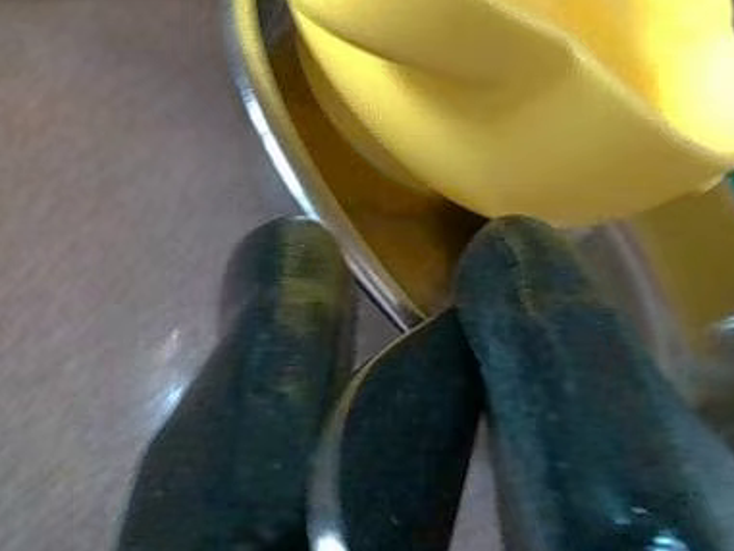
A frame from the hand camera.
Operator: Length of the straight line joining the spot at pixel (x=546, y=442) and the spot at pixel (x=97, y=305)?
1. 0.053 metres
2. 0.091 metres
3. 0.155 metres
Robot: 2
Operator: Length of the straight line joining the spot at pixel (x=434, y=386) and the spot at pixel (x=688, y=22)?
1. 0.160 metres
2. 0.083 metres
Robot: 1
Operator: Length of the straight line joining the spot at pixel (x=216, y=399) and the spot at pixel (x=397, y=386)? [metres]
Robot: 0.017 metres.
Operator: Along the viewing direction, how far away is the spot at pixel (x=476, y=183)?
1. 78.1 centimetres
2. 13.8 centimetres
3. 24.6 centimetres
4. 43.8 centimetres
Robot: 2
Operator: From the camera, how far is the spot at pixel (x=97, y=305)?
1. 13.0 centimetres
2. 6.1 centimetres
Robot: 1
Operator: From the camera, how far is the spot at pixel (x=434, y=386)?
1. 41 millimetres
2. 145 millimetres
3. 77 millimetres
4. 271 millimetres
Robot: 3
